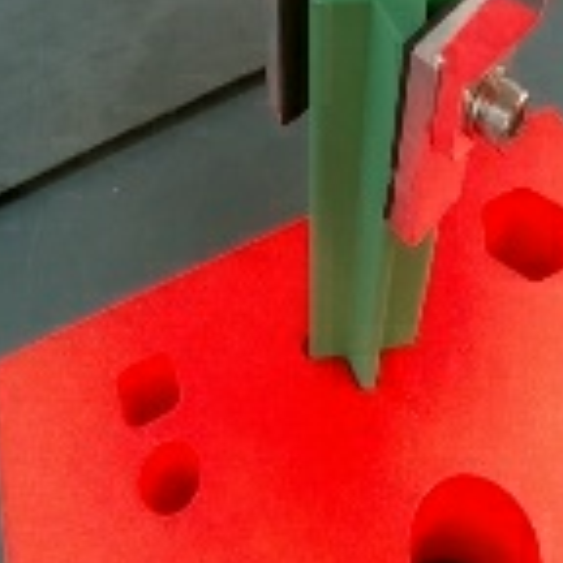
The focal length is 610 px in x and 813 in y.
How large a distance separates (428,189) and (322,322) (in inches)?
2.42

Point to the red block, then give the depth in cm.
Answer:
[303, 510], 17.4 cm

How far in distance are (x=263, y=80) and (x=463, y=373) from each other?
0.20 meters

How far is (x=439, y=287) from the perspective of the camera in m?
0.20

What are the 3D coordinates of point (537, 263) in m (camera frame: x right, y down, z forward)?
(0.103, -0.005, 0.239)

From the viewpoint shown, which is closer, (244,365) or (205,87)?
(244,365)

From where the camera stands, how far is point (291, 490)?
17.6cm

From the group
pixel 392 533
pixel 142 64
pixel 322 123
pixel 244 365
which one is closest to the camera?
pixel 322 123

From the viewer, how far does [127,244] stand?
298 millimetres

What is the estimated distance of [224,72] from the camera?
34.1cm

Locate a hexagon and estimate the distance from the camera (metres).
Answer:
(529,236), 0.236 metres

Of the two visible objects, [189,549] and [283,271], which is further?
[283,271]

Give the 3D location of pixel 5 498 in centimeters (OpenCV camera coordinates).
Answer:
(-8.0, 4.8, 18.4)

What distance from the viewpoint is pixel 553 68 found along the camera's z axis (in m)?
0.34

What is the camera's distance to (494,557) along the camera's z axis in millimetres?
188

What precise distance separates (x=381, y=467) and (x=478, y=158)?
110 mm

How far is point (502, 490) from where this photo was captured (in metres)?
0.17

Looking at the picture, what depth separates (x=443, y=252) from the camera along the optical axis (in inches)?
8.26

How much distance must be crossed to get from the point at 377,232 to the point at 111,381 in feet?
0.32
